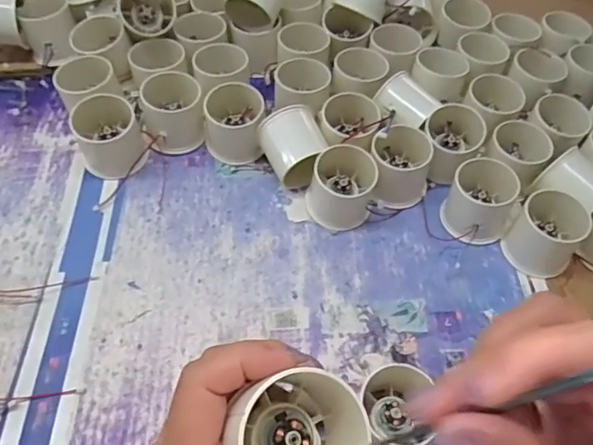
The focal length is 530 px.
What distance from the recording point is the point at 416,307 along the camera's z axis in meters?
0.408

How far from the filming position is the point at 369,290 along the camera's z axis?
0.418 meters

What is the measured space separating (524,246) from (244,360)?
12.15 inches

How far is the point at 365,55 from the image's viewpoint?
0.501 metres

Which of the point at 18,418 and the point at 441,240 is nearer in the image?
the point at 18,418

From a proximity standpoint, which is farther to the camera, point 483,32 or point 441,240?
point 483,32

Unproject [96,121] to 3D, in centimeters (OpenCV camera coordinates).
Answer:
(-17.6, -8.9, 47.7)

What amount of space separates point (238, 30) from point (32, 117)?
215 millimetres

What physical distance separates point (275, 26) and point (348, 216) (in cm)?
21.3

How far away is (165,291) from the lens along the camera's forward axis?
0.417 meters

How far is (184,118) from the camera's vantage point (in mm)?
477

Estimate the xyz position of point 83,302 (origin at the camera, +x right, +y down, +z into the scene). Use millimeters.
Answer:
(-162, 61, 411)

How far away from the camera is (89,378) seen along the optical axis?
376mm

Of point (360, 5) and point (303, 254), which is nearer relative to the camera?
point (303, 254)

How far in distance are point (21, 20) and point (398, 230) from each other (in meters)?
0.409

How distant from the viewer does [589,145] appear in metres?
0.441

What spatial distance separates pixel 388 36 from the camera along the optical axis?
525 millimetres

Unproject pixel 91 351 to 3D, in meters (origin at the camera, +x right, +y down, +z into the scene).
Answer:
(-0.147, 0.093, 0.387)

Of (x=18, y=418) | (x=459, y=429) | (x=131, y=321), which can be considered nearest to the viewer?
(x=459, y=429)

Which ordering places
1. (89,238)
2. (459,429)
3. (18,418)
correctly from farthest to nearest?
1. (89,238)
2. (18,418)
3. (459,429)

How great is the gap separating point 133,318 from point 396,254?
21.2cm

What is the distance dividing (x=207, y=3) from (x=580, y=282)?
17.48 inches

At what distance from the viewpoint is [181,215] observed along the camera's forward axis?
17.96 inches
